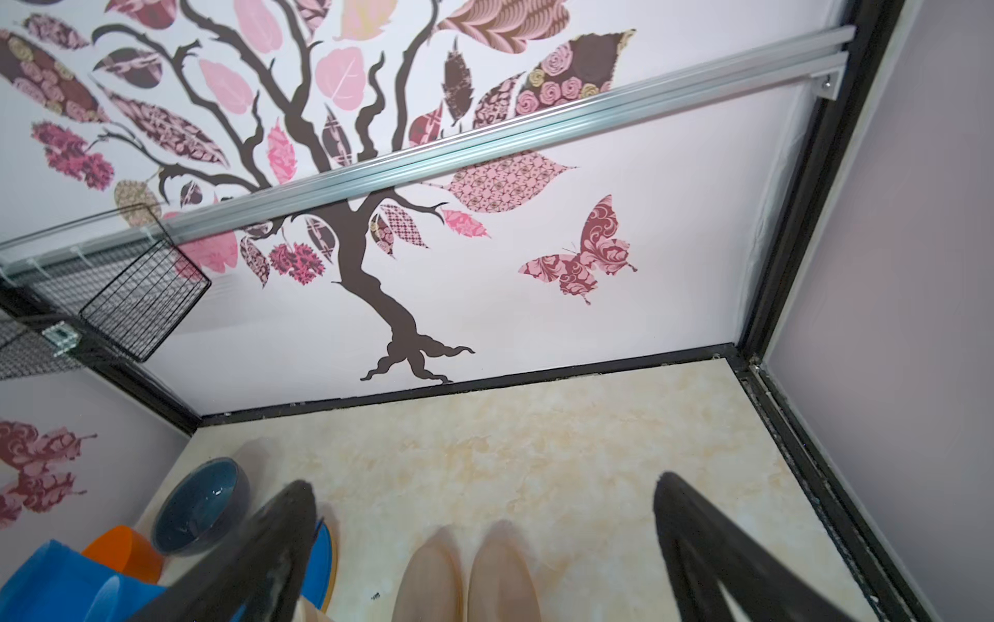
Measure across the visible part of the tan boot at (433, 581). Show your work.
Real size ≈ 7.9 cm
Edges: (401, 581), (461, 581)
Size in the image = 461 - 401 = 60 px
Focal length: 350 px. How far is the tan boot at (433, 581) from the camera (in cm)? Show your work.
Distance from the camera = focal length * real size / size in the image = 350 * 7.9 / 60 = 46.1 cm
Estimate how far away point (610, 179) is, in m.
0.48
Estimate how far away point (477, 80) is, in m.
0.40
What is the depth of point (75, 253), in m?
0.53
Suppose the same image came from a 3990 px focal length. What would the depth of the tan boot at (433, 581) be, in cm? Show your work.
Distance from the camera = focal length * real size / size in the image = 3990 * 7.9 / 60 = 525.4 cm
